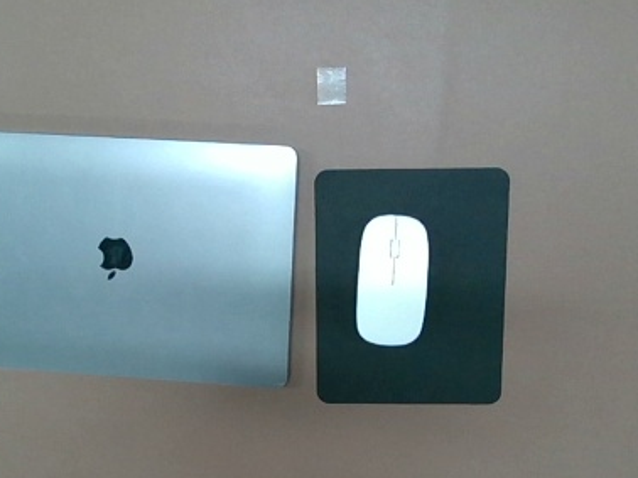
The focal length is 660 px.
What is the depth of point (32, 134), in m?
0.560
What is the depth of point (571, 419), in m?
0.580
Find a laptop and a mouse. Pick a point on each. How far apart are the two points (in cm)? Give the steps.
Laptop: pixel (124, 257), depth ~ 57.1 cm
Mouse: pixel (394, 249), depth ~ 56.3 cm
Offset across the image ~ 23.4 cm
Depth offset = 57.1 - 56.3 = 0.8 cm
Total distance = sqrt(offset across the image**2 + depth offset**2) = sqrt(23.4**2 + 0.8**2) = 23.4 cm
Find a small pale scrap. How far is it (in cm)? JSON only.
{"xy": [329, 76], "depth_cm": 54.3}
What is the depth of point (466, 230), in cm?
55.7
